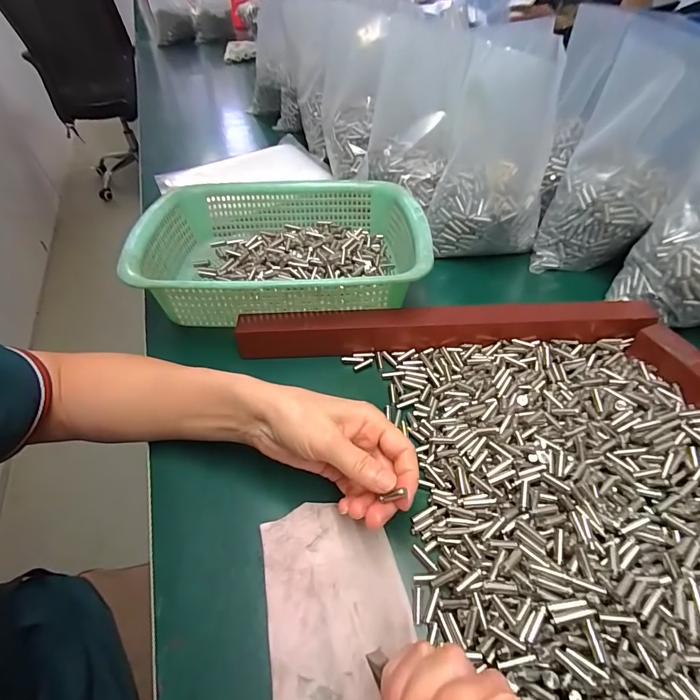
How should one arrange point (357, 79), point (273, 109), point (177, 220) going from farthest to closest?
point (273, 109) > point (357, 79) > point (177, 220)

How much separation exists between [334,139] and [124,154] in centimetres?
207.5

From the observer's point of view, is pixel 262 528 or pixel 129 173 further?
pixel 129 173

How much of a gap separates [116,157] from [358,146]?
7.030 ft

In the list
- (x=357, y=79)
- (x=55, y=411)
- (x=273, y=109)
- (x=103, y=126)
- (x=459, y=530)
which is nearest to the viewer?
(x=459, y=530)

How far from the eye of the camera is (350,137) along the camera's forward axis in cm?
59.5

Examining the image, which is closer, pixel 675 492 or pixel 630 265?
pixel 675 492

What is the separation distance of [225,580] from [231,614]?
0.020m

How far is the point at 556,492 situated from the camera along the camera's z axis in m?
0.276

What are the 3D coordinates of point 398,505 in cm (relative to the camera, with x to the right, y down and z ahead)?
(3.0, 9.7, 24.8)

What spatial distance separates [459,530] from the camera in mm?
266

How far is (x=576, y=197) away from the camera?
0.443 metres

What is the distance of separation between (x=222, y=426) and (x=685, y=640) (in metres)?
0.301

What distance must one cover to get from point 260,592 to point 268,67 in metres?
0.917

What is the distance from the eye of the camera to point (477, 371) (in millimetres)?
365

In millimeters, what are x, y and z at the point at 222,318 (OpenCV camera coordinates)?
(-123, -30, 384)

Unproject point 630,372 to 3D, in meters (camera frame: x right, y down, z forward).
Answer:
(0.252, 0.020, 0.357)

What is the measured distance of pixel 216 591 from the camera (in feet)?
0.843

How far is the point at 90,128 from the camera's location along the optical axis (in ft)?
6.217

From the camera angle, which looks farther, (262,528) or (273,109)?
(273,109)

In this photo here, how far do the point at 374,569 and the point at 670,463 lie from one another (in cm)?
24.0

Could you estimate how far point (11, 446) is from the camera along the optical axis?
0.934 feet

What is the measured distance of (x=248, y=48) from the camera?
111.0 cm
